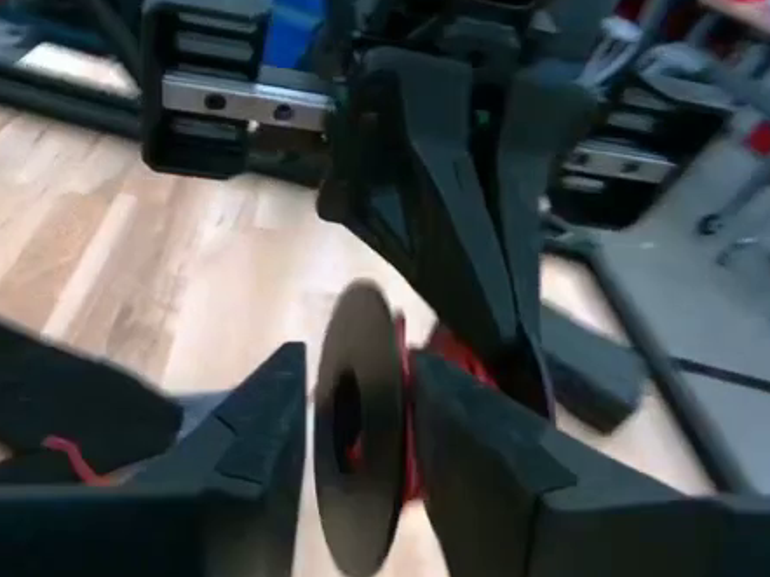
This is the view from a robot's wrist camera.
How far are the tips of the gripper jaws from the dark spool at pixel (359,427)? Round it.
0.02 m.
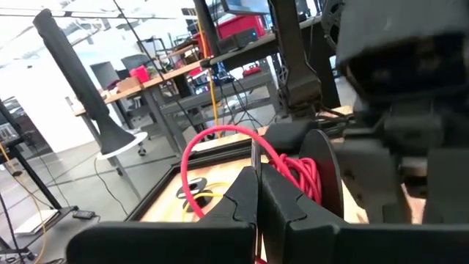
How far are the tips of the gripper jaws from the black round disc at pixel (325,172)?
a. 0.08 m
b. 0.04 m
b. 0.04 m
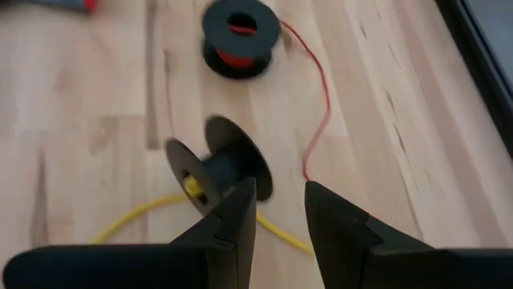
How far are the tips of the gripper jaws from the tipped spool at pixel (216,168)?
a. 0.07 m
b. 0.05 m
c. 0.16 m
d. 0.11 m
b. 0.05 m
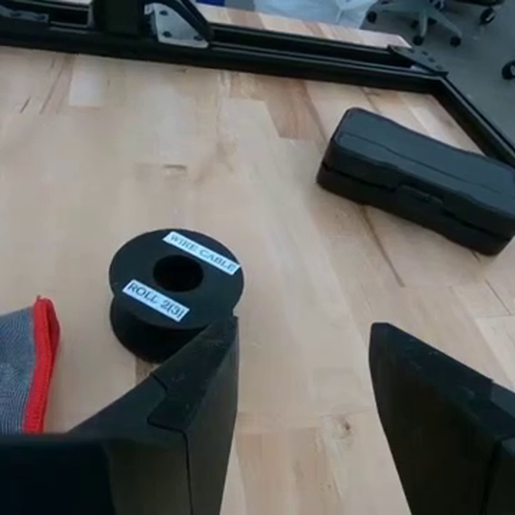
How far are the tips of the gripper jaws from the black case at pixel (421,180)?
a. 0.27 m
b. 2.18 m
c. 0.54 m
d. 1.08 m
a. 0.27 m
